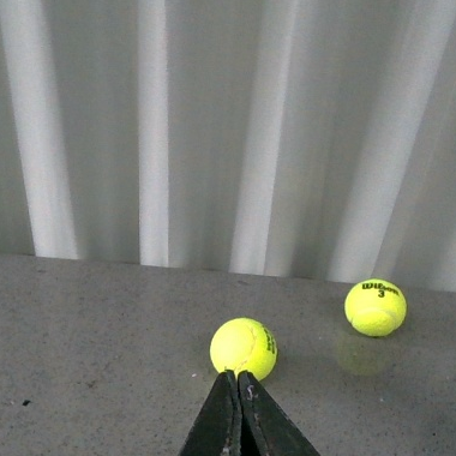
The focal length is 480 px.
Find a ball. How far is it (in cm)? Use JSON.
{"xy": [245, 346], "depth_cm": 46.1}
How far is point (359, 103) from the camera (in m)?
0.564
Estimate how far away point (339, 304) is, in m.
0.642
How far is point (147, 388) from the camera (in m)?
0.480
